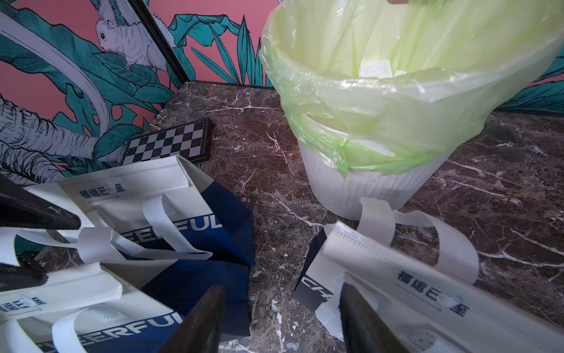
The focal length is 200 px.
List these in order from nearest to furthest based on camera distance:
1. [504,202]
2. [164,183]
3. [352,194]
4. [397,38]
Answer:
[164,183] → [352,194] → [397,38] → [504,202]

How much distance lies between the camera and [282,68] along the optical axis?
189 millimetres

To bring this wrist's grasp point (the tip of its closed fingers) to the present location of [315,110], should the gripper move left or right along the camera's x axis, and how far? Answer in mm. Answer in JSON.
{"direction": "right", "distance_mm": 32}

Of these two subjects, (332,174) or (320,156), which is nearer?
(320,156)

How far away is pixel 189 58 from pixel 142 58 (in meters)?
0.154

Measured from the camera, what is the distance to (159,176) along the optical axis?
20.9 cm

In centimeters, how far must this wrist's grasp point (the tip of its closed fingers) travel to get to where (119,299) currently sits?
14.7

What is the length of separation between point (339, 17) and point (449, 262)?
13.44 inches

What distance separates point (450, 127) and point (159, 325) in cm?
29.8

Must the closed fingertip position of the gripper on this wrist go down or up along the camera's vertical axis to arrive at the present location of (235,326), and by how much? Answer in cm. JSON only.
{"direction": "down", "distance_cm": 15.0}

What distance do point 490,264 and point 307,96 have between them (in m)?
0.403

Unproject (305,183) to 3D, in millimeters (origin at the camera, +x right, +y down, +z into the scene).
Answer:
(61, 4, 465)

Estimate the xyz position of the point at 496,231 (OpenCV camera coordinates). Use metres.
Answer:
(0.377, 0.080, 0.341)

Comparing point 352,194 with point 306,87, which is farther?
point 352,194

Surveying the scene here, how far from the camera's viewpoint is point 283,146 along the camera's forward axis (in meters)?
0.533

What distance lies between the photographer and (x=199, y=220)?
0.257 m

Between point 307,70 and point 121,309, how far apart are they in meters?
0.244

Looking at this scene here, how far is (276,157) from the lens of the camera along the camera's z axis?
1.707ft

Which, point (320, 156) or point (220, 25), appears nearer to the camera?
point (320, 156)

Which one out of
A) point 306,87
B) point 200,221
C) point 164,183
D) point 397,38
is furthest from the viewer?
point 397,38

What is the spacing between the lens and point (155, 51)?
72.1cm

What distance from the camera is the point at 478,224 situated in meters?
0.352

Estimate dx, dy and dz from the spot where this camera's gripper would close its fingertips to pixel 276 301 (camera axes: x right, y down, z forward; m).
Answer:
(-0.006, 0.152, 0.263)

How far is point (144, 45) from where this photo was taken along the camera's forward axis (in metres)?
0.685

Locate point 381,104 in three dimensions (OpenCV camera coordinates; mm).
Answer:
(76, -53, 146)

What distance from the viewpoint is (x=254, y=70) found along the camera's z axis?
2.248ft

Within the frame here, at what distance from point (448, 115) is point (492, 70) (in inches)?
1.21
